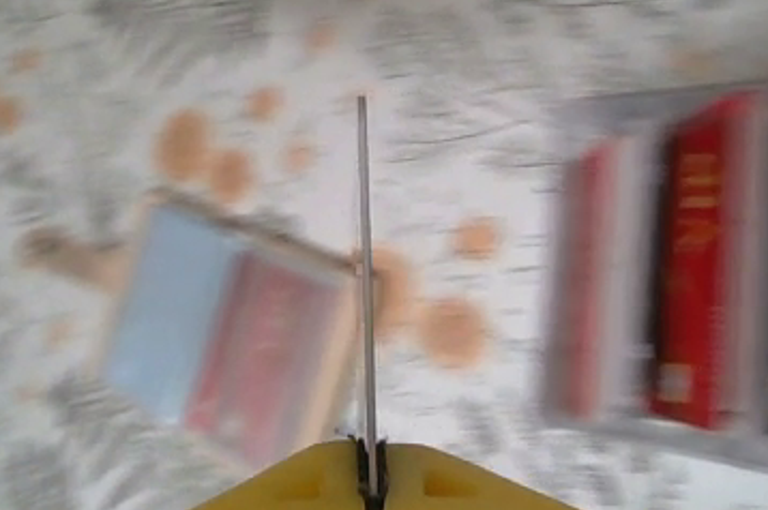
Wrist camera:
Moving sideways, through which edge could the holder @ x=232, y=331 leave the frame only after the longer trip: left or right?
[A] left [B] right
B
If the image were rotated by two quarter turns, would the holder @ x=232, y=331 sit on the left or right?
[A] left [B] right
B
